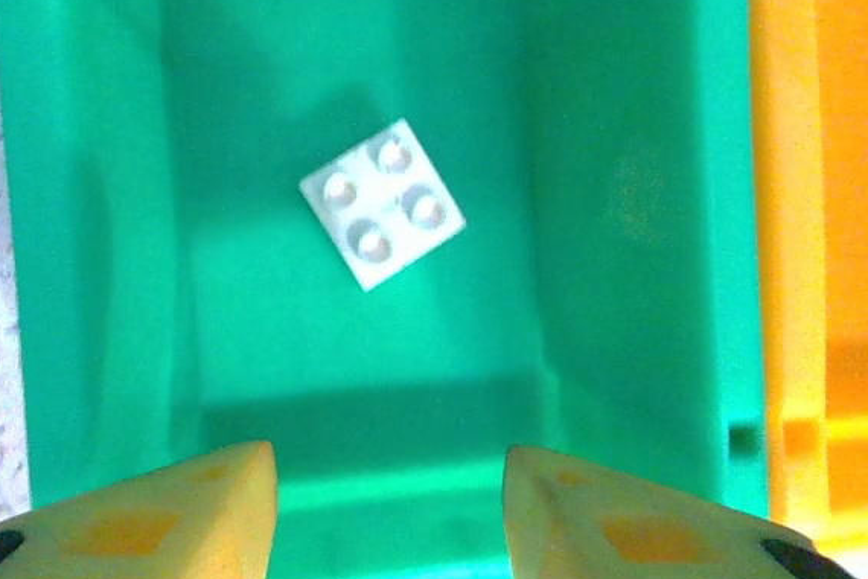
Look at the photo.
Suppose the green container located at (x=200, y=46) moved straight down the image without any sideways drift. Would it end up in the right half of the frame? no
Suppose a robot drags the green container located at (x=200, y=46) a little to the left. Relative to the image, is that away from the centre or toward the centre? away from the centre
